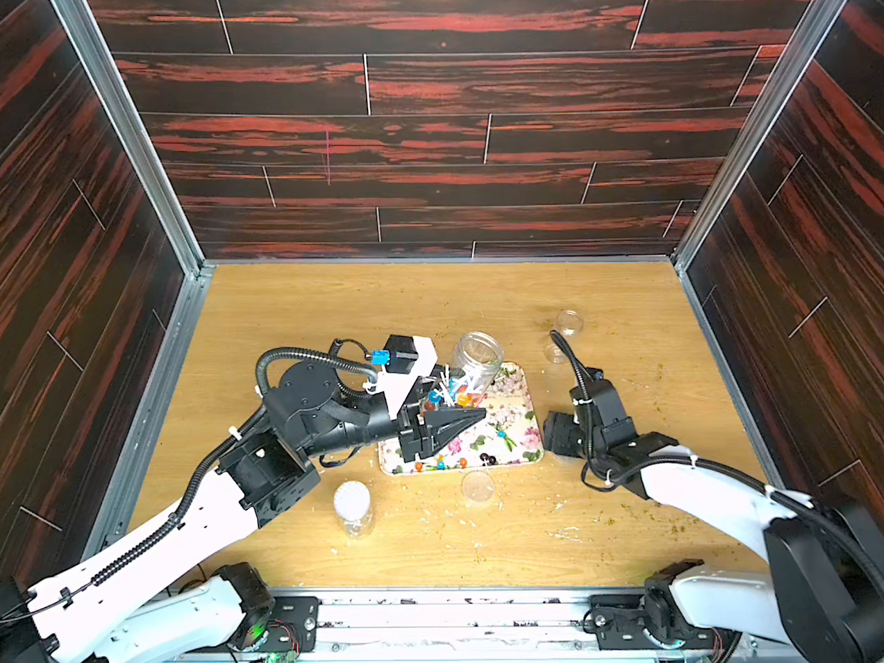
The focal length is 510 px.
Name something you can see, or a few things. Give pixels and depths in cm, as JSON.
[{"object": "jar with white lid", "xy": [352, 498], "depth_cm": 76.2}]
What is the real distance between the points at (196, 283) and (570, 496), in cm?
94.5
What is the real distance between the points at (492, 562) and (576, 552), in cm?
13.5
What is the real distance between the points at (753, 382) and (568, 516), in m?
0.481
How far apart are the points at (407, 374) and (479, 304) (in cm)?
64.8
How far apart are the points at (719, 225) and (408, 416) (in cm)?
92.7
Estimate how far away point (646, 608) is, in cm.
68.4
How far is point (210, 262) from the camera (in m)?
1.250
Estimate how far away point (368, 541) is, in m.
0.834
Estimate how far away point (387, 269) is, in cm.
119.7
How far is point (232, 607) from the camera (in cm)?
62.0
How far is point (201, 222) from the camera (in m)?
1.176
